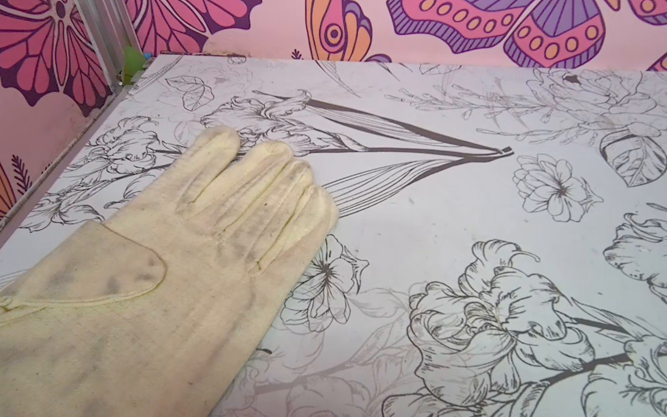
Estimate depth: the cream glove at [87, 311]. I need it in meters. 0.198
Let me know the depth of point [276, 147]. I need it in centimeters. 28.3
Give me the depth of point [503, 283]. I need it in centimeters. 21.5
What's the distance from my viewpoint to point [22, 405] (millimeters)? 165
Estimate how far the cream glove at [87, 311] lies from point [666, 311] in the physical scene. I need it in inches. 12.1
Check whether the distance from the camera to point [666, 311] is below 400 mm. Yes.
